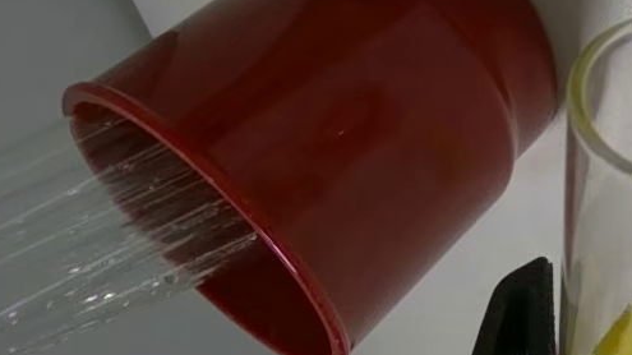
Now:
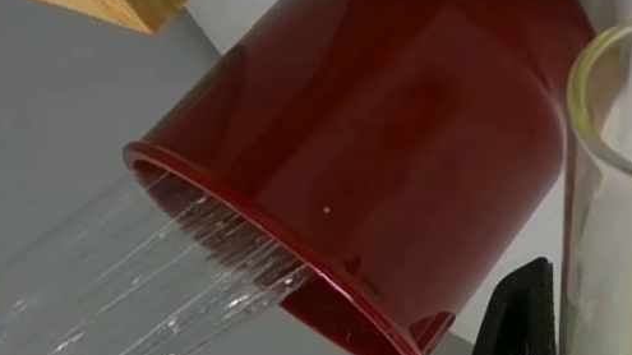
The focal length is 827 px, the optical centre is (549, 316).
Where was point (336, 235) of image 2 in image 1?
[284, 205]
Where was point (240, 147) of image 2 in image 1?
[195, 106]
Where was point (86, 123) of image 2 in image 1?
[8, 98]
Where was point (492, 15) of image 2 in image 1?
[460, 21]
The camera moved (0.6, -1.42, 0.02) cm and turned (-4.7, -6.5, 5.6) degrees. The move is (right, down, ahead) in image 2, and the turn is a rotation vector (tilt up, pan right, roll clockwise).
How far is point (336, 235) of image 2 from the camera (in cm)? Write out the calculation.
Same point in image 1: (284, 205)
Lens distortion: small
Corrected for the turn = (284, 205) rotated by (4.7, 6.5, -5.6) degrees = (369, 161)
Parallax in y = 161 - 235 = -74 px
Pixels from centre = 161 - 316 = -155 px
Depth = (focal length * move down - pixels from centre * move ahead) / parallax = (827 * (-1.42) - (-155) * 0.02) / (-74) = (-1174.34 - (-3.1)) / (-74) = -1171.24 / (-74) = 15.8 cm
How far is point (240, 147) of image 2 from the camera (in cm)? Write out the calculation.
Same point in image 1: (195, 106)
Lens distortion: small
Corrected for the turn = (195, 106) rotated by (4.7, 6.5, -5.6) degrees = (273, 73)
Parallax in y = 73 - 147 = -74 px
Pixels from centre = 73 - 316 = -243 px
Depth = (focal length * move down - pixels from centre * move ahead) / parallax = (827 * (-1.42) - (-243) * 0.02) / (-74) = (-1174.34 - (-4.86)) / (-74) = -1169.48 / (-74) = 15.8 cm
